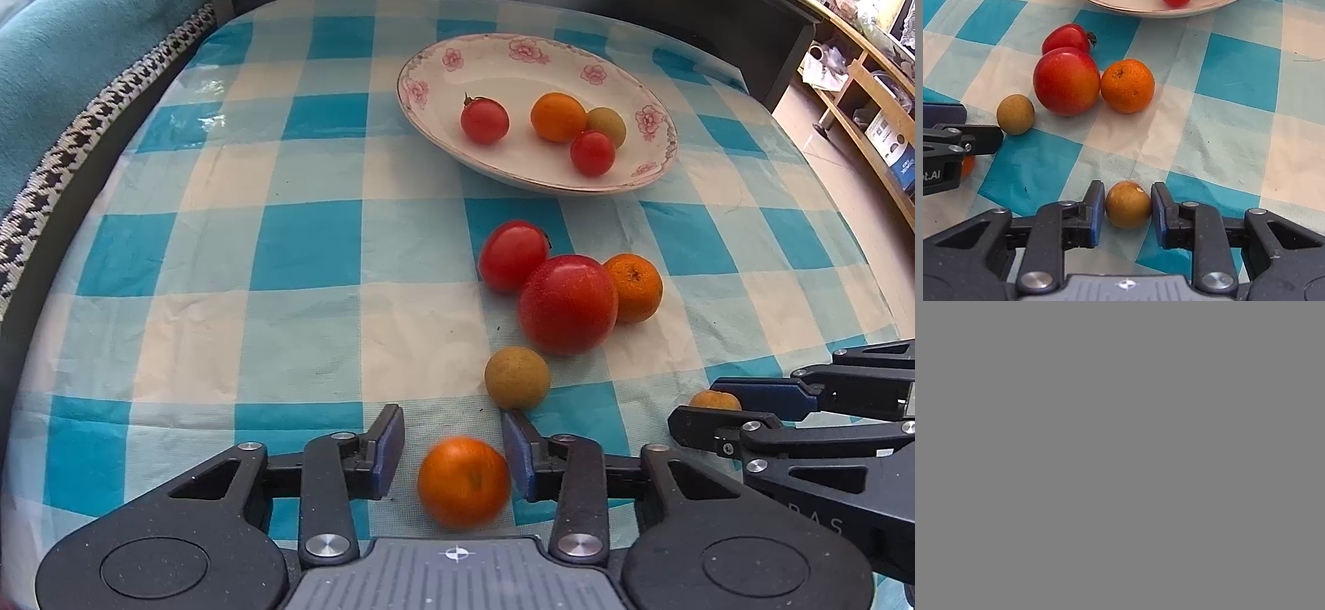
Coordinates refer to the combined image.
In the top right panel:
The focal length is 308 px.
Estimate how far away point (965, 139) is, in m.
0.15
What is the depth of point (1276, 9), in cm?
22.4
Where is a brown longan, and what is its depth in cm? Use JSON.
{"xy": [1127, 205], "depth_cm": 13.1}
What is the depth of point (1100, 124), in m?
0.20
